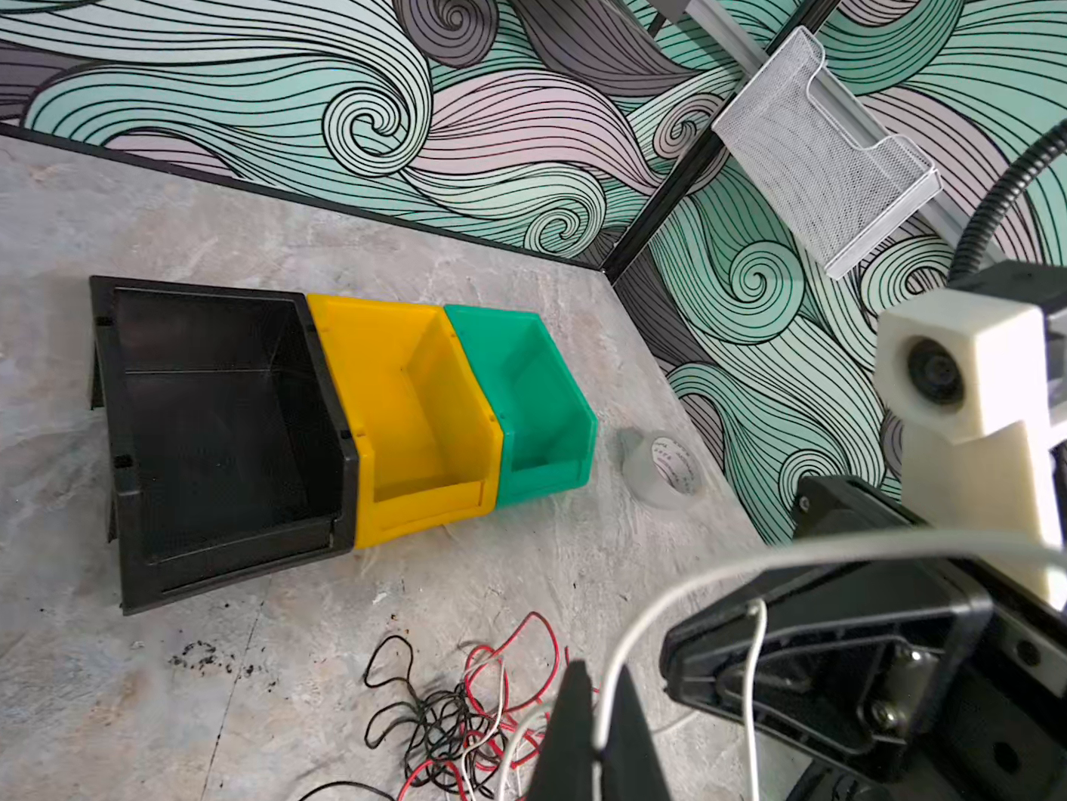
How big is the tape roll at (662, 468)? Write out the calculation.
True size: about 9.1 cm
Edges: (634, 446), (691, 503)
Size in the image = sqrt((691 - 634)^2 + (503 - 446)^2) = 81 px
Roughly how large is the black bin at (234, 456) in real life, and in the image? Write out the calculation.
True size: about 18.3 cm
Edges: (206, 286), (244, 578)
Size in the image = sqrt((244 - 206)^2 + (578 - 286)^2) = 294 px
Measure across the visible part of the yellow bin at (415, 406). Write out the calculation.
True size: about 18.3 cm
Edges: (392, 303), (435, 525)
Size in the image = sqrt((435 - 392)^2 + (525 - 303)^2) = 226 px
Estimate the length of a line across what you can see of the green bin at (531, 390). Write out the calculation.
True size: about 18.5 cm
Edges: (507, 310), (554, 492)
Size in the image = sqrt((554 - 507)^2 + (492 - 310)^2) = 188 px
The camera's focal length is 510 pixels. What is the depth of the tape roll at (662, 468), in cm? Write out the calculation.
Distance from the camera = focal length * true size / size in the image = 510 * 9.1 / 81 = 57.3 cm
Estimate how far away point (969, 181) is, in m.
0.613
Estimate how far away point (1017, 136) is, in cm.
58.2
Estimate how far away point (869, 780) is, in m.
0.155
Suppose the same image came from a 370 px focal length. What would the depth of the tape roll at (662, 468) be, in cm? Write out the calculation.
Distance from the camera = focal length * true size / size in the image = 370 * 9.1 / 81 = 41.6 cm
